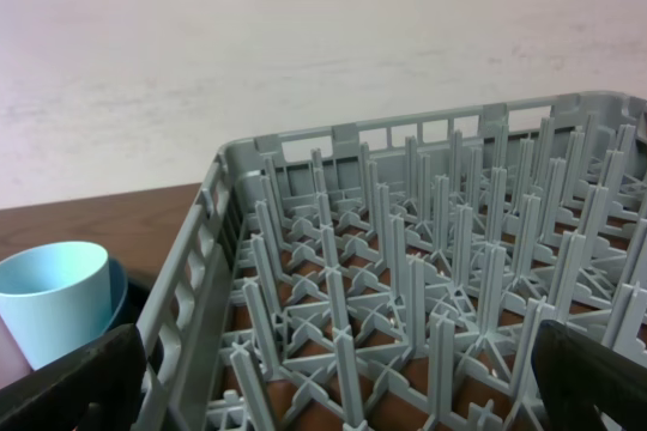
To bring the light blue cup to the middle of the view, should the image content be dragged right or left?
right
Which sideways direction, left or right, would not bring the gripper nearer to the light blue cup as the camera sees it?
right
